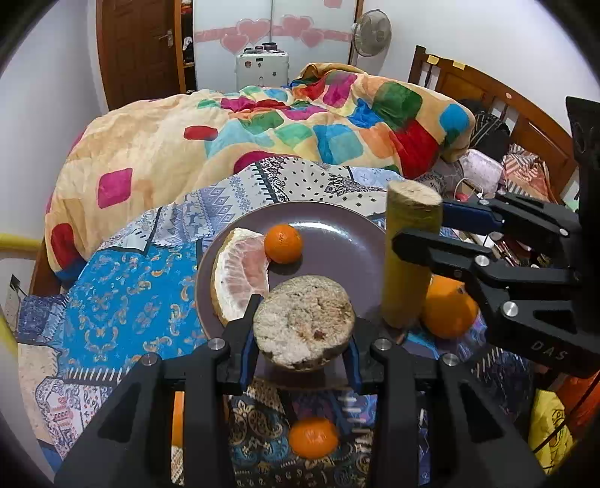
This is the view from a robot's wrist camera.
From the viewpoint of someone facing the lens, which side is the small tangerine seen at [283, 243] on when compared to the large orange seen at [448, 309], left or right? Right
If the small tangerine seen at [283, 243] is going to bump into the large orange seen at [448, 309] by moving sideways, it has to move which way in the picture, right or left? Right
